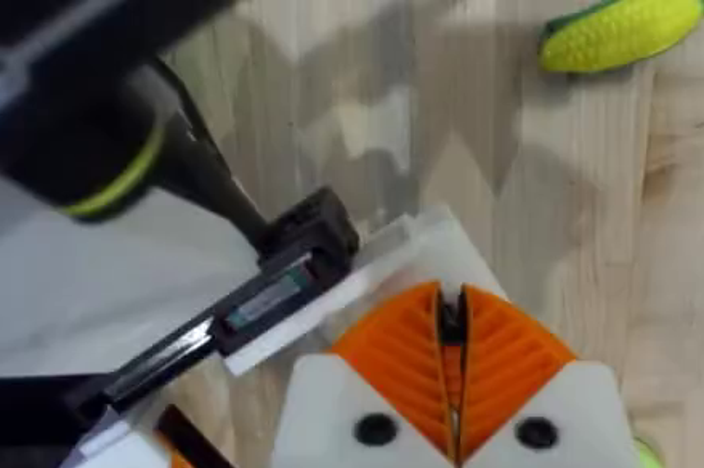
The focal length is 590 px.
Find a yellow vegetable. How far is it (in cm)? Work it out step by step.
Pixel: (626, 32)
Edges: (539, 36), (687, 36)
Size in the image = 687 - 539 = 148 px
Physical size ≈ 7.5 cm
Depth = focal length × physical size / size in the image = 590 × 7.5 / 148 = 29.9 cm
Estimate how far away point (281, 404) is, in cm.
41.2
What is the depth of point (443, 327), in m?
0.182
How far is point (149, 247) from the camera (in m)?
0.151
